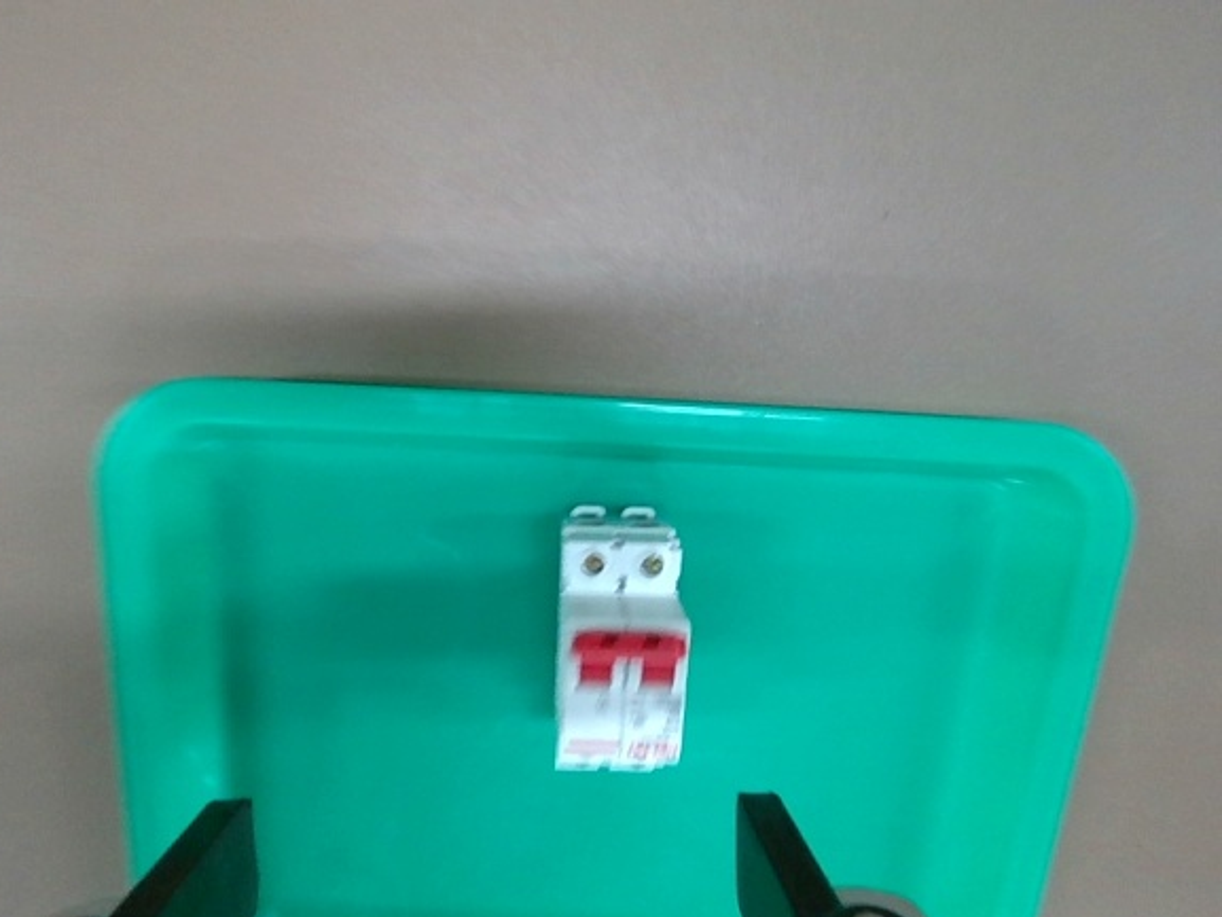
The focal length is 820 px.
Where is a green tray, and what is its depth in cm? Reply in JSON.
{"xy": [272, 638], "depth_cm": 30.0}
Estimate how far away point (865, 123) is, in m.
0.257
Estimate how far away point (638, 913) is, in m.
0.332
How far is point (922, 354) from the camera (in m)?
0.276
